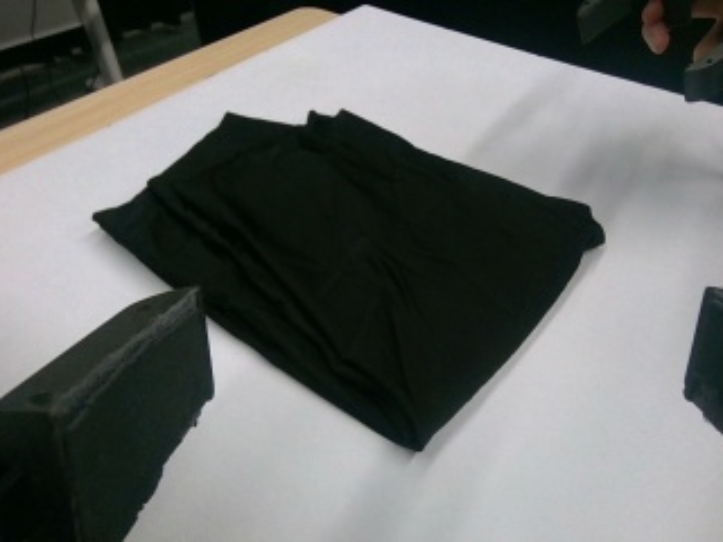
closest to cam between the spot at (541,127) and the folded cloth at (358,254)?
The folded cloth at (358,254) is closer.
Estimate depth: the spot at (276,132). Report lengths in m.
It's 0.428 m away.
Of the spot at (410,326) and the spot at (288,172), which is a longer way from the camera?
The spot at (288,172).
Work out how far the spot at (136,197) is from the camera's viewpoint. Report lengths in m.
Looks like 0.352 m.
